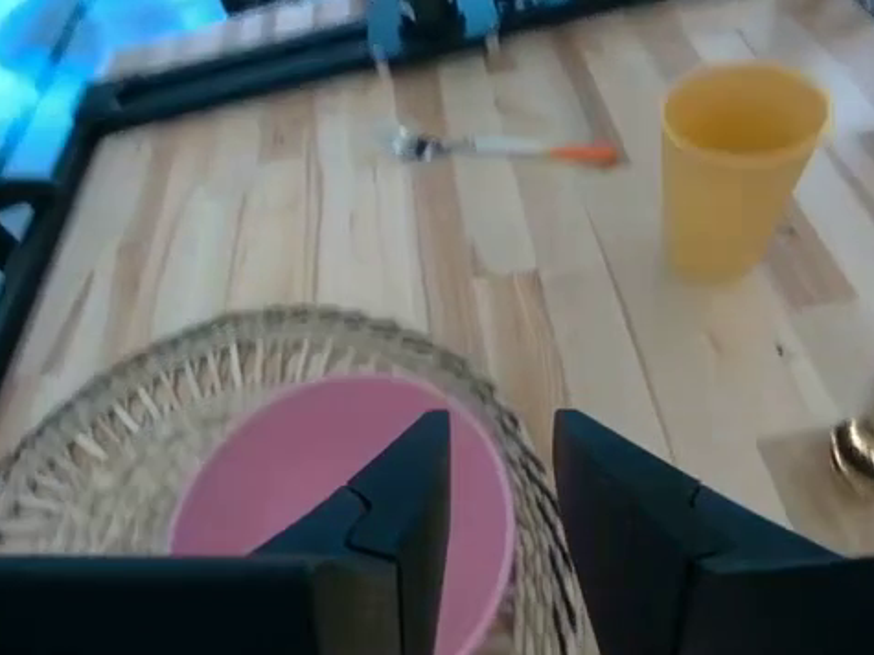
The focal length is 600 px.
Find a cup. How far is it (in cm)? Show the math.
Pixel: (747, 111)
Endpoints: (746, 63), (746, 271)
Size in the image = 271 - 63 = 208 px
Physical size ~ 11.5 cm
Depth = focal length * physical size / size in the image = 600 * 11.5 / 208 = 33.2 cm
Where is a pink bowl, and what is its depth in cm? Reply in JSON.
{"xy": [322, 431], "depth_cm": 29.6}
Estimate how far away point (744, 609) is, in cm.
5.0
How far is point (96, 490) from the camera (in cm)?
36.5
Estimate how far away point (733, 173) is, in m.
0.29
